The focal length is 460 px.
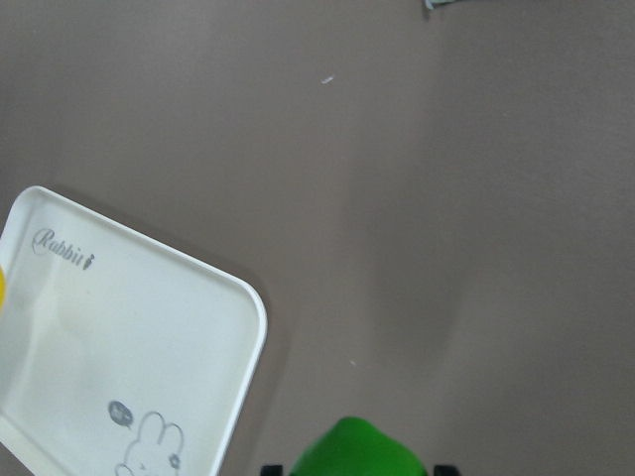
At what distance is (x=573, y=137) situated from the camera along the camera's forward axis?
0.857 feet

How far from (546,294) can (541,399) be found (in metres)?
0.057

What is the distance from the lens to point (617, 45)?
0.847ft

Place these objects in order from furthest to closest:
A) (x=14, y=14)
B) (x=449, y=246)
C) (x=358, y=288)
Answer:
(x=14, y=14) > (x=358, y=288) > (x=449, y=246)

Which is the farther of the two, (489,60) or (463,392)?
(489,60)

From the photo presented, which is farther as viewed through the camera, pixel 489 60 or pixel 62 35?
pixel 62 35

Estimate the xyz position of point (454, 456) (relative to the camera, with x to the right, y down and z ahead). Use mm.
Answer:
(78, 127, 264)

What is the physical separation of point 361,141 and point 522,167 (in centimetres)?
10.4

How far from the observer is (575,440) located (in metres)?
0.241

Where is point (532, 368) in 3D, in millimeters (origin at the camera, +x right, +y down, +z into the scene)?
(118, 73, 254)

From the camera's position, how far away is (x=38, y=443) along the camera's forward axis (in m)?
0.401

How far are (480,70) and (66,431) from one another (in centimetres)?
42.7

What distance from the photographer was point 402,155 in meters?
0.302

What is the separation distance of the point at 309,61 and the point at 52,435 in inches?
14.94

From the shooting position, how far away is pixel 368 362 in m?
0.292

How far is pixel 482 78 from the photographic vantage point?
0.287 meters

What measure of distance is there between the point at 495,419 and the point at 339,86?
0.238 m

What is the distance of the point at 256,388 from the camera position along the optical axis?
0.322 metres

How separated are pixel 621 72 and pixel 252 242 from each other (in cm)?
25.4

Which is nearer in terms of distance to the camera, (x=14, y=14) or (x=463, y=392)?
(x=463, y=392)

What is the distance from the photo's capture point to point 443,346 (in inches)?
10.83

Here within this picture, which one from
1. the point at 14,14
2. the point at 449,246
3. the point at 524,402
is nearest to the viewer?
the point at 524,402

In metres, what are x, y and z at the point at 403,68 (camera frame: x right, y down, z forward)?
(0.057, -0.113, 0.310)
